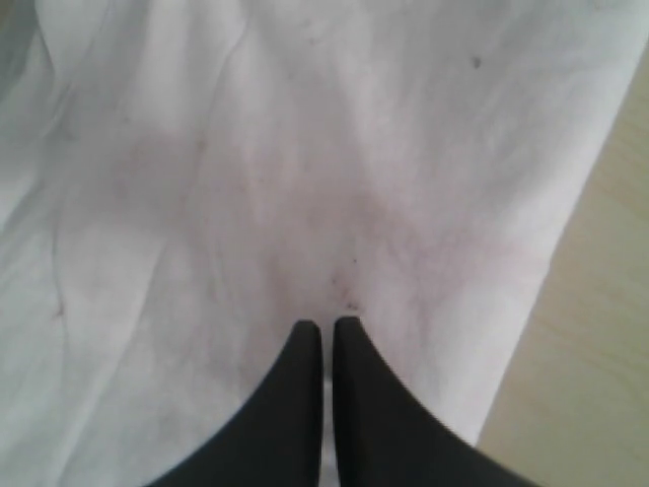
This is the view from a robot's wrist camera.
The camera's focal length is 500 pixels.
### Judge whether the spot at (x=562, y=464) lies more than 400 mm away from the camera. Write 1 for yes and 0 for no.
0

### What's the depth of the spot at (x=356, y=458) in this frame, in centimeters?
6.7 cm

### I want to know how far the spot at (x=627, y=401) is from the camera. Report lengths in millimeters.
143 mm

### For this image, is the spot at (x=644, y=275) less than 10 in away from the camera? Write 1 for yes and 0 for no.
1

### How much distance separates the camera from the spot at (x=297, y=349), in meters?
0.100 m

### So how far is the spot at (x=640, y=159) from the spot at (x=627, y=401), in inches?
2.8 in

